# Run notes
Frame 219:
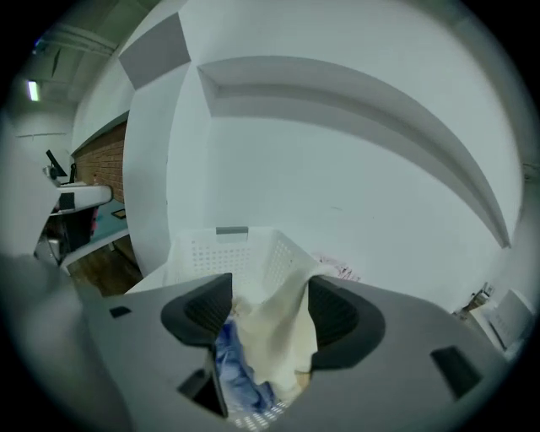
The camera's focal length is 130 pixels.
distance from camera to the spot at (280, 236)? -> Measured from the camera, the spot at (280, 236) is 33.8 centimetres away.
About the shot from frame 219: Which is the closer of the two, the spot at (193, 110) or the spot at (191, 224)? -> Comparing the spot at (193, 110) and the spot at (191, 224), the smaller distance from the camera belongs to the spot at (193, 110).
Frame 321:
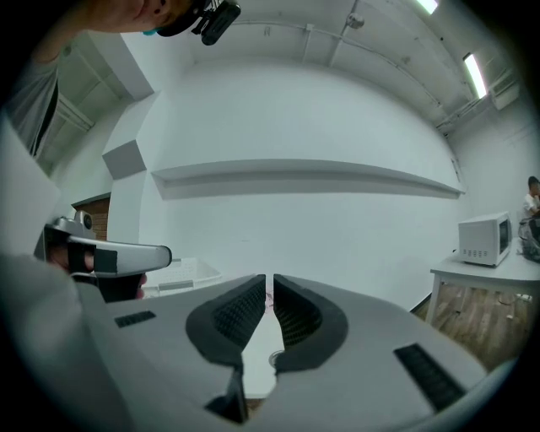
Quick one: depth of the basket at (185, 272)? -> Measured from the camera, the basket at (185, 272) is 49.8 centimetres away.
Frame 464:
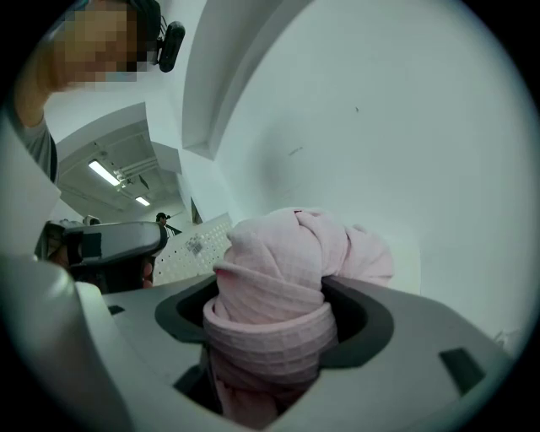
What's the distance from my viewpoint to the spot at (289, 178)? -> In camera coordinates, the spot at (289, 178) has a depth of 36.9 centimetres.
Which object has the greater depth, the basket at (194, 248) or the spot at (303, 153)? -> Seen from the camera, of the basket at (194, 248) and the spot at (303, 153) the further one is the spot at (303, 153).
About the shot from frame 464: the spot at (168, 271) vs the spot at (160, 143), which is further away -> Seen from the camera, of the spot at (168, 271) and the spot at (160, 143) the further one is the spot at (160, 143).
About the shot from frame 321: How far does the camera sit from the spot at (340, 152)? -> From the lens, the spot at (340, 152) is about 70.3 centimetres away.
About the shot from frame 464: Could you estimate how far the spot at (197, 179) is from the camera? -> The z-distance from the camera to the spot at (197, 179) is 70.1 centimetres.
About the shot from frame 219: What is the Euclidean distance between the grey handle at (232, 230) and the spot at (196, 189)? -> The distance separating the grey handle at (232, 230) and the spot at (196, 189) is roughly 33.2 centimetres.
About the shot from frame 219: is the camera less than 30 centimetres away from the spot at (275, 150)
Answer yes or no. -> no
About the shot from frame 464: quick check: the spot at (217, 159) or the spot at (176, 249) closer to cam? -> Looking at the spot at (217, 159) and the spot at (176, 249), what sits nearer the lens is the spot at (176, 249).
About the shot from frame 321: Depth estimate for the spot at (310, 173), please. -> From the look of it, the spot at (310, 173) is 83.5 centimetres from the camera.
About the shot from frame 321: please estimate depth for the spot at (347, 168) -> The spot at (347, 168) sits 77.5 centimetres from the camera.
